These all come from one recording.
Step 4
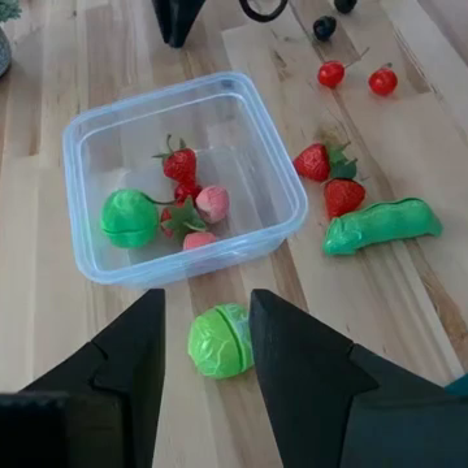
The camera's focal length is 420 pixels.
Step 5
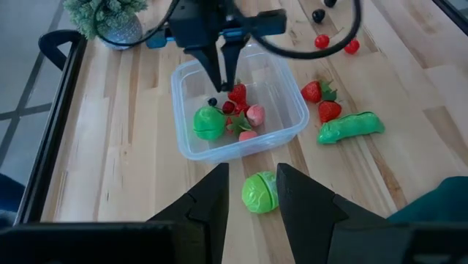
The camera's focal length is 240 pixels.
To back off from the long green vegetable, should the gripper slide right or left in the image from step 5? Left
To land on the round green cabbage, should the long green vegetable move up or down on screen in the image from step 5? Down
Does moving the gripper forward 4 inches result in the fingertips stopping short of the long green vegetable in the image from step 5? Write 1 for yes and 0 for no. 1
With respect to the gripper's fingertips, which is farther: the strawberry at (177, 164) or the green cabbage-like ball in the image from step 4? The strawberry
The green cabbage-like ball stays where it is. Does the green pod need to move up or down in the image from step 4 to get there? Down
